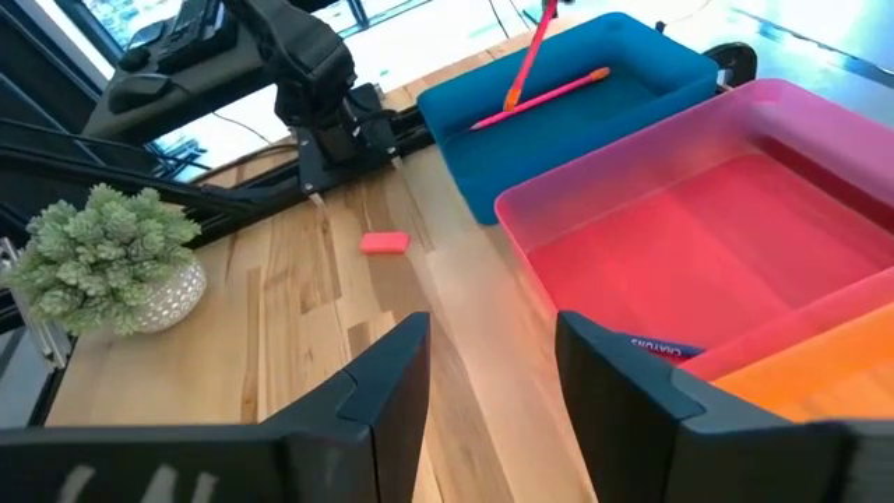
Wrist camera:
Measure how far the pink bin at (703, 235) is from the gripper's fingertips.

32.0 centimeters

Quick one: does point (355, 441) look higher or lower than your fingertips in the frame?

lower

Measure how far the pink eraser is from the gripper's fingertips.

36.8 centimeters

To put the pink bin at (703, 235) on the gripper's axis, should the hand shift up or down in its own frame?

down

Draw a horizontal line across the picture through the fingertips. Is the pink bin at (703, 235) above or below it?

above

